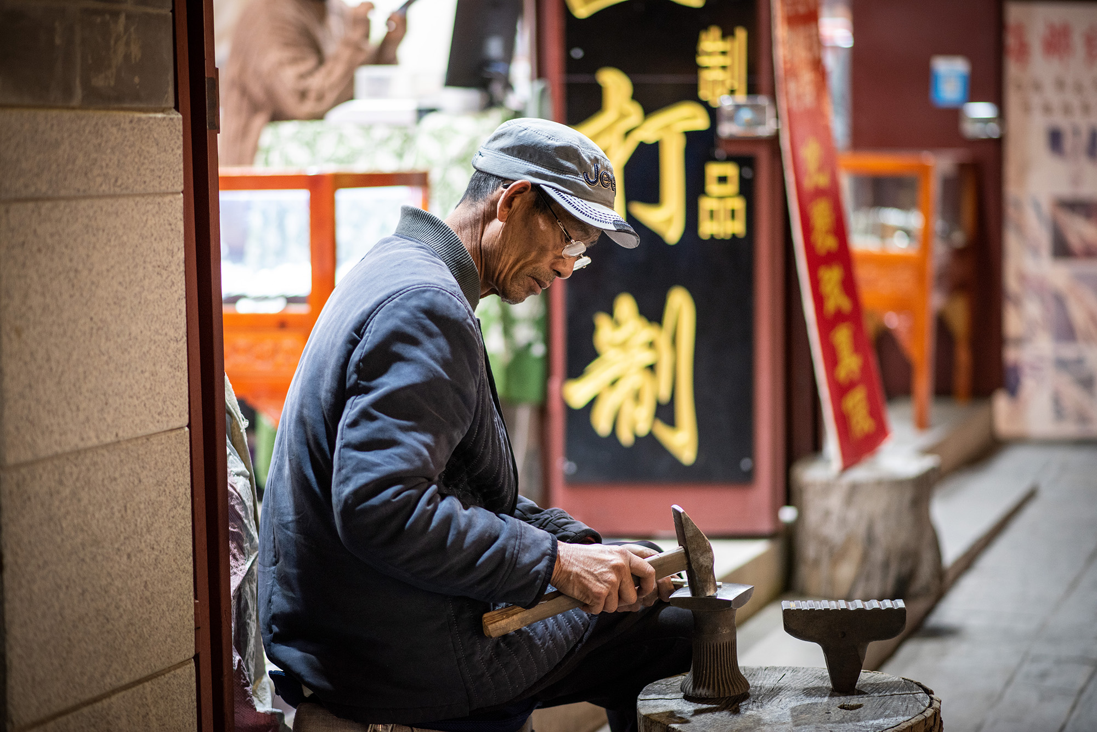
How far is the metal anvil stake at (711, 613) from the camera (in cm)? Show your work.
Endpoints: (689, 516), (684, 694)
Physical span ~ 34.9 cm
Span in the image = sqrt((689 - 684)**2 + (694 - 516)**2) = 178 px
Focal length ~ 1190 px
Distance from the camera = focal length * physical span / span in the image = 1190 * 34.9 / 178 = 233.3 cm
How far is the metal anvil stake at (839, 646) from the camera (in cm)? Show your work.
Endpoints: (783, 622), (905, 622)
Physical span ~ 24.3 cm
Span in the image = 905 - 783 = 122 px
Distance from the camera = focal length * physical span / span in the image = 1190 * 24.3 / 122 = 237.0 cm
